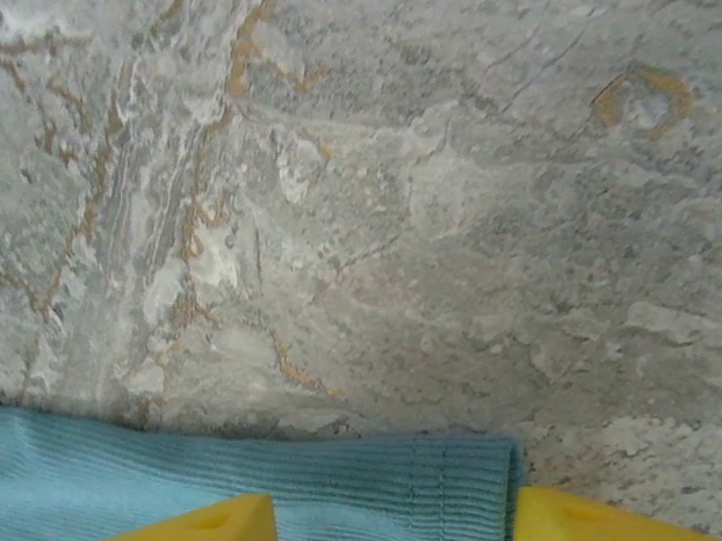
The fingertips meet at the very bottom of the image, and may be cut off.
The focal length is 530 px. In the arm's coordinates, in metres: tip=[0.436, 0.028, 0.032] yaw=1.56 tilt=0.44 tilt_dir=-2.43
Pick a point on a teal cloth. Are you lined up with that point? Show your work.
Teal cloth: at (395, 524)
Spot straight below the gripper: (404, 501)
Error right in the picture ~ -0.002 m
Error up in the picture ~ -0.005 m
Picture right, in the arm's axes = (cos(yaw), sin(yaw)) = (cos(1.56), sin(1.56)) = (0.011, 1.000)
Picture up, in the arm's axes = (-sin(yaw), cos(yaw)) = (-1.000, 0.011)
Move = error right * picture right + error up * picture up = -0.002 * (0.011, 1.000) + (-0.005) * (-1.000, 0.011) = (0.005, -0.002) m
New position = tip + move = (0.436, 0.028) + (0.005, -0.002) = (0.441, 0.026) m
Distance to move = sqrt(0.005**2 + (-0.002)**2) = 0.005 m
Lined up (within 0.02 m)? 0.005 < 0.02, so yes
